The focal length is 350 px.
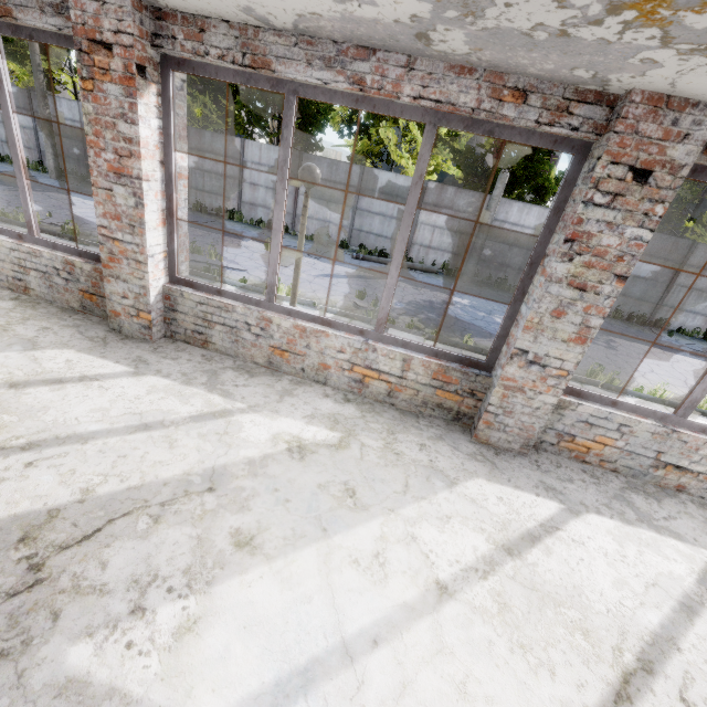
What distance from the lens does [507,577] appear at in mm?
2545

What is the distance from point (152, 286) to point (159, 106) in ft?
5.86

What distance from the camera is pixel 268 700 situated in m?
1.72

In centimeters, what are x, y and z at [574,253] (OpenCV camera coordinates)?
(183, -83, 292)

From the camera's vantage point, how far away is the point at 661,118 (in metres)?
2.47

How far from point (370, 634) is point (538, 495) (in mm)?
2113

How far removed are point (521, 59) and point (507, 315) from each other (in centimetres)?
203

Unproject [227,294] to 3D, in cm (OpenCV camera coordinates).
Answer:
(-149, -70, 416)

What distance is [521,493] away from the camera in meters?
3.32

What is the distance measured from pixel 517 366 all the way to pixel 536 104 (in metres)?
2.17

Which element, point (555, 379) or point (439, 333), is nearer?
point (555, 379)

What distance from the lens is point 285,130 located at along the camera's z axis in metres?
3.30

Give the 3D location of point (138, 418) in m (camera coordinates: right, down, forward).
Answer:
(-1.93, 0.58, 3.18)

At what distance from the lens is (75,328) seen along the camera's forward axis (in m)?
4.25

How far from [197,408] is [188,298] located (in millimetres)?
1442

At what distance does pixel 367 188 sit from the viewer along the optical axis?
1681 centimetres

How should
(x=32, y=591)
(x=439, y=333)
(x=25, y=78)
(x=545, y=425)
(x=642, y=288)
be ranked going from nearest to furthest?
(x=32, y=591) → (x=545, y=425) → (x=439, y=333) → (x=642, y=288) → (x=25, y=78)

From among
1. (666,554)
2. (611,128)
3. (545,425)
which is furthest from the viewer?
(545,425)

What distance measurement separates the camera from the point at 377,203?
1700cm

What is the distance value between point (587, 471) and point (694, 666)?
69.0 inches

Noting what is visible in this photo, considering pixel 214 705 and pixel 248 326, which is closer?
pixel 214 705

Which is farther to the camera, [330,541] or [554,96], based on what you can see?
[554,96]

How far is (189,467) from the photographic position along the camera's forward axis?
2820 mm
